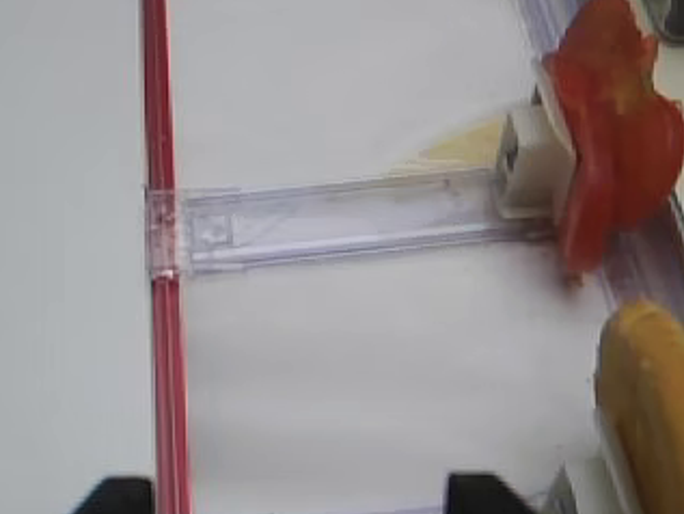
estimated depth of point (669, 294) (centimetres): 36.3
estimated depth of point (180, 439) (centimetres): 33.9
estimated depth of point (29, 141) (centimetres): 40.9
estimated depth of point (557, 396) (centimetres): 35.0
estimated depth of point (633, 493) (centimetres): 26.6
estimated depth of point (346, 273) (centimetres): 37.8
